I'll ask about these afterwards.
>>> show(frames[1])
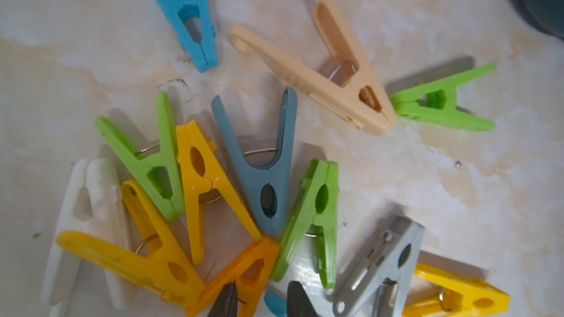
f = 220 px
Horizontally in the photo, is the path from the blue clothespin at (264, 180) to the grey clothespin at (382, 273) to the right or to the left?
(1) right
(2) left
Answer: (1)
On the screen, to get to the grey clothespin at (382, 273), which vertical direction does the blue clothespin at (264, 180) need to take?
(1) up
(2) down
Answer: (2)
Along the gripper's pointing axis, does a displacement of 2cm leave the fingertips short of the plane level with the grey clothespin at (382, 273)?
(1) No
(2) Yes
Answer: (1)
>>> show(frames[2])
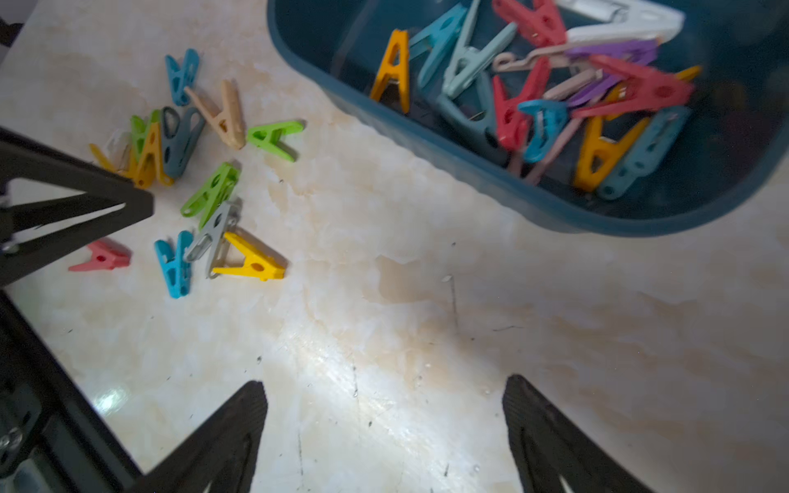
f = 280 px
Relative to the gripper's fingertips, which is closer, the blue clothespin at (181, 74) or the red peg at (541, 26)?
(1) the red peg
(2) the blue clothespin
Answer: (1)
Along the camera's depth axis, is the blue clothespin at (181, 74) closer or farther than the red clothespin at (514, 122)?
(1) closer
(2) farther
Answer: (2)
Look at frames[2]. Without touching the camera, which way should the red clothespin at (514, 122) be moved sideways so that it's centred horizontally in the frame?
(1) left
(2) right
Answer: (1)
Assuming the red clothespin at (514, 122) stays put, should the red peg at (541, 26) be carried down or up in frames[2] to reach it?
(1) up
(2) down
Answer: (2)
